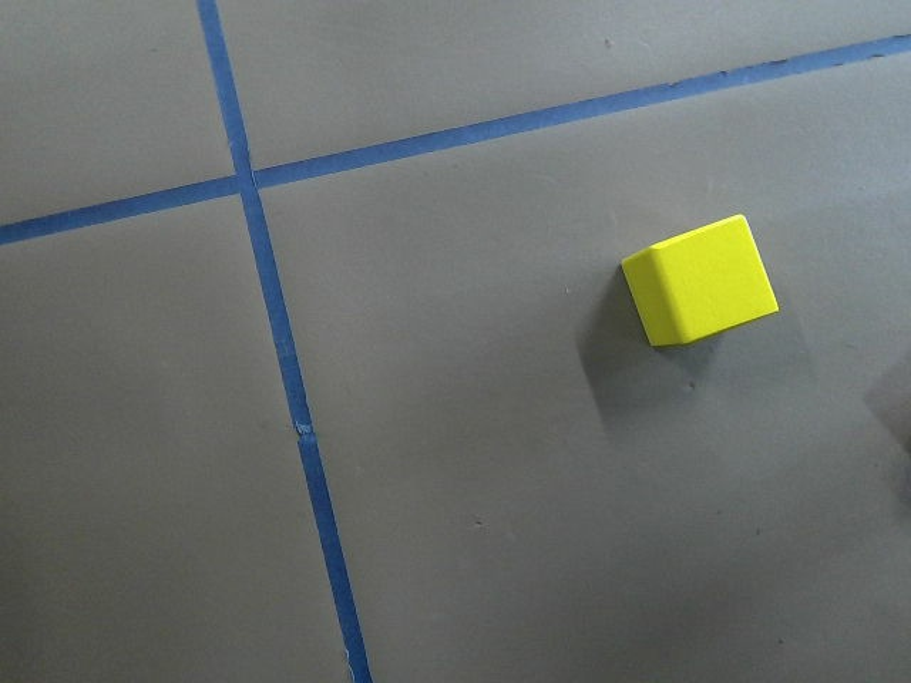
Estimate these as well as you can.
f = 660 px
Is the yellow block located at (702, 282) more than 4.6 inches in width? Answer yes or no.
No
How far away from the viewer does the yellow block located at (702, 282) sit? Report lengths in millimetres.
About 308 millimetres
